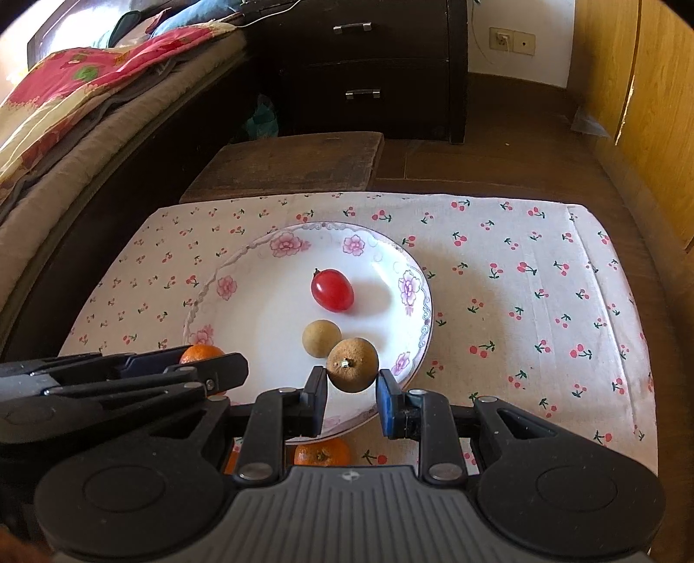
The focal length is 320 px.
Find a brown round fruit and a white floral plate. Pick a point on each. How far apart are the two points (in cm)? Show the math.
Brown round fruit: at (352, 360), depth ≈ 13.7 cm
White floral plate: at (256, 305), depth ≈ 26.2 cm
Offset in the image plane ≈ 8.2 cm
Depth offset = 26.2 − 13.7 = 12.5 cm
Total distance = √(offset in the image plane² + depth offset²) = √(8.2² + 12.5²) = 14.9 cm
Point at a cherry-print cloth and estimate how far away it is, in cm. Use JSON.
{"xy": [538, 325], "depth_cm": 21.6}
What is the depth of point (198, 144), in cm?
54.9
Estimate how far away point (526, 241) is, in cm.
26.5
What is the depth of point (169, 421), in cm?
7.4
